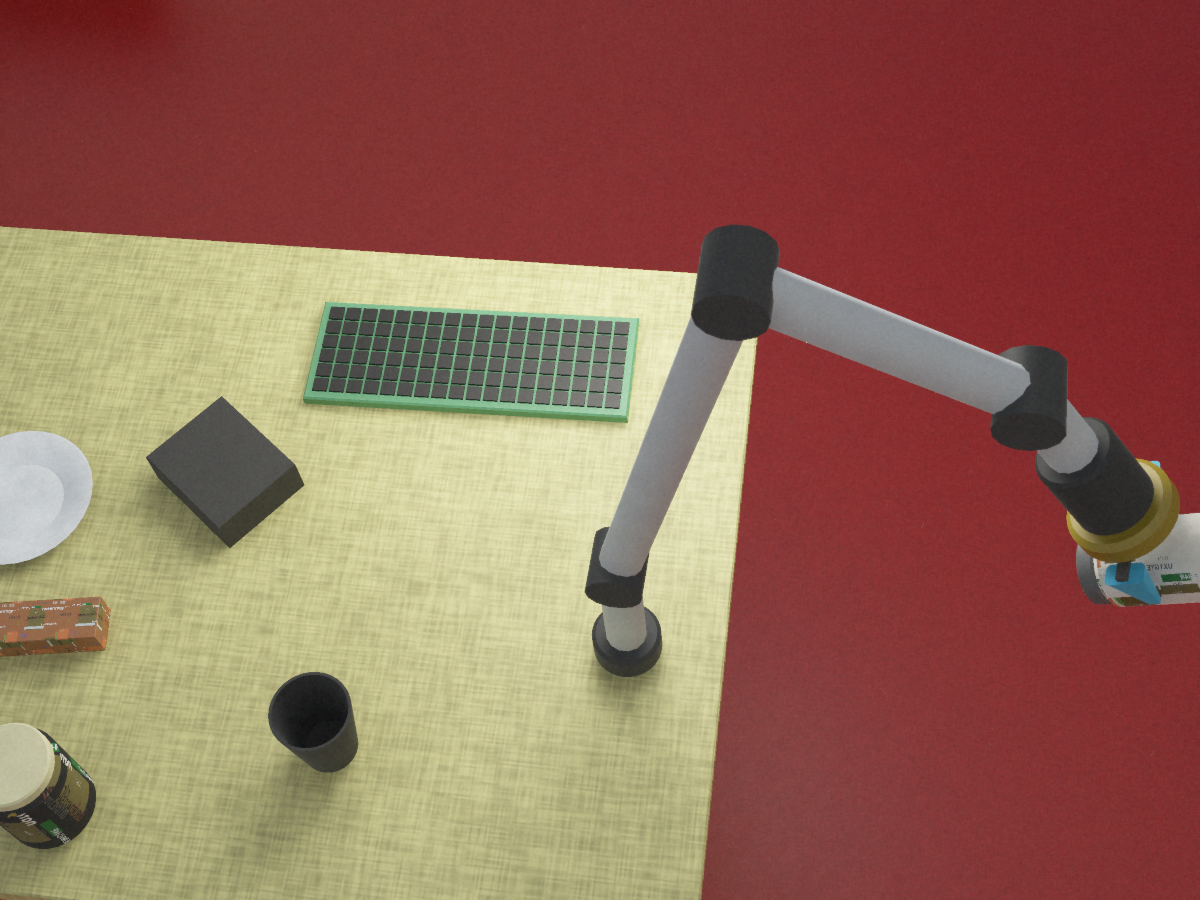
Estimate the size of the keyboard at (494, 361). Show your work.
Real span ≈ 35.6 cm
Edge pixels: (314, 351), (633, 370)
Span in pixels = √((633 − 314)² + (370 − 351)²) = 320 px
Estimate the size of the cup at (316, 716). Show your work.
Real span ≈ 9.4 cm
Edge pixels: (280, 688), (357, 749)
Span in pixels = √((357 − 280)² + (749 − 688)²) = 98 px
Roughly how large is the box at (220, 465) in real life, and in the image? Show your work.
Real span ≈ 13.4 cm
Edge pixels: (182, 427), (269, 514)
Span in pixels = √((269 − 182)² + (514 − 427)²) = 123 px
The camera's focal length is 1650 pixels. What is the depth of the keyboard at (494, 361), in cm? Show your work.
Depth = focal length × real span ÷ span in pixels = 1650 × 35.6 ÷ 320 = 183.6 cm
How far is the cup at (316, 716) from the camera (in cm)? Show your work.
Depth = focal length × real span ÷ span in pixels = 1650 × 9.4 ÷ 98 = 158.3 cm
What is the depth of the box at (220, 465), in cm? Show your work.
Depth = focal length × real span ÷ span in pixels = 1650 × 13.4 ÷ 123 = 179.8 cm
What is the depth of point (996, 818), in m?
2.344
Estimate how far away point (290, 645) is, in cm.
167.2
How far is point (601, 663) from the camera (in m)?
1.626
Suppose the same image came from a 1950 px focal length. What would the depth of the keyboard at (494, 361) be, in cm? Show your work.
Depth = focal length × real span ÷ span in pixels = 1950 × 35.6 ÷ 320 = 216.9 cm
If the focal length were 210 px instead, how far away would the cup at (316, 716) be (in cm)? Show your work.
Depth = focal length × real span ÷ span in pixels = 210 × 9.4 ÷ 98 = 20.1 cm
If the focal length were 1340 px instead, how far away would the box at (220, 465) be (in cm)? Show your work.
Depth = focal length × real span ÷ span in pixels = 1340 × 13.4 ÷ 123 = 146.0 cm
